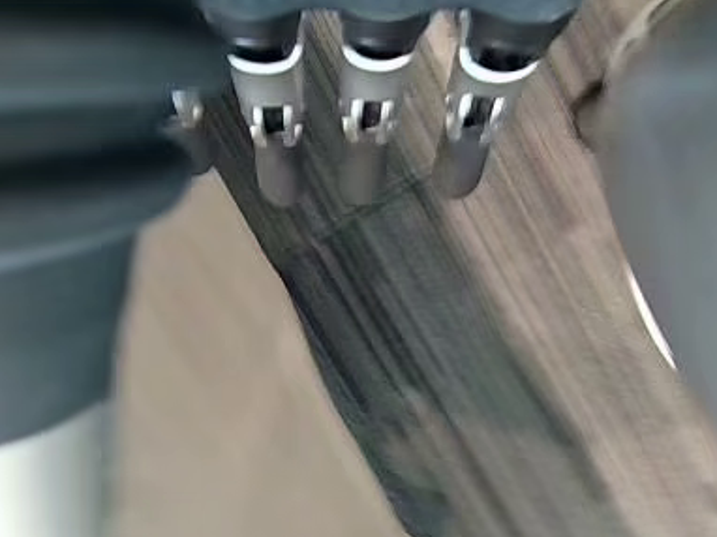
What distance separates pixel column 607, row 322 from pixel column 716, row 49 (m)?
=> My estimate is 0.683 m.
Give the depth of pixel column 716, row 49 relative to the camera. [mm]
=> Maybe 174 mm.
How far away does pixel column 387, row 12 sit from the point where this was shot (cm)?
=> It's about 7.5 cm away.
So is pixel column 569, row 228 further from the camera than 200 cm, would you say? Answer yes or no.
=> no
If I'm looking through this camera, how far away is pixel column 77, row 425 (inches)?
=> 3.0 in.
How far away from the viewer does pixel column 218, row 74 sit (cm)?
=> Approximately 6.3 cm.
